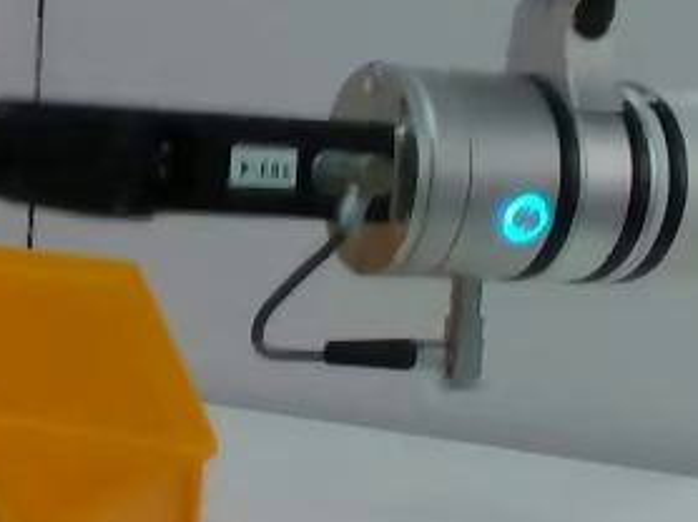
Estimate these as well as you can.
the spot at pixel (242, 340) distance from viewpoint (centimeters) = 85.6
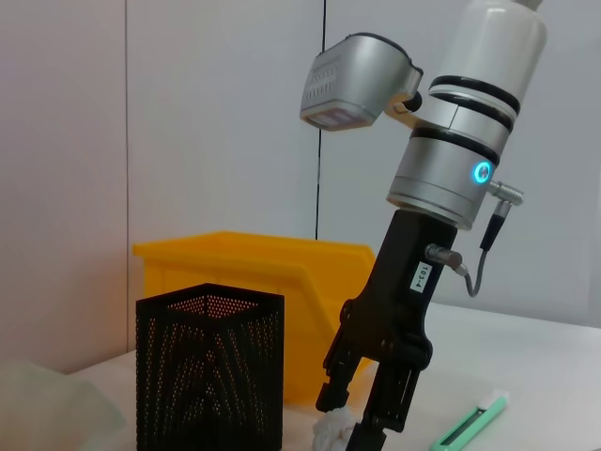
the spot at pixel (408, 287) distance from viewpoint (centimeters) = 32.3
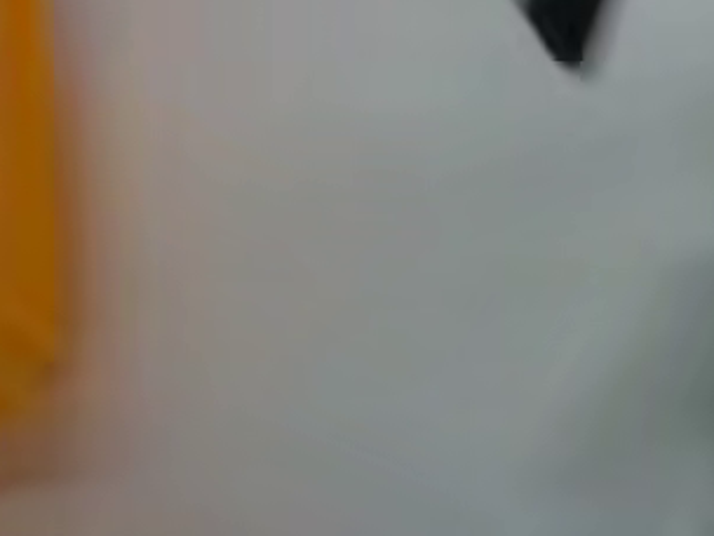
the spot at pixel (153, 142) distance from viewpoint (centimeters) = 37.3
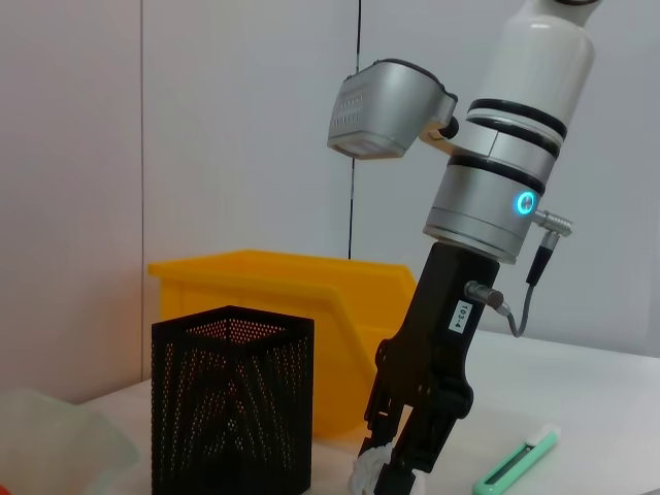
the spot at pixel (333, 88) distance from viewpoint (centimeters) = 85.4
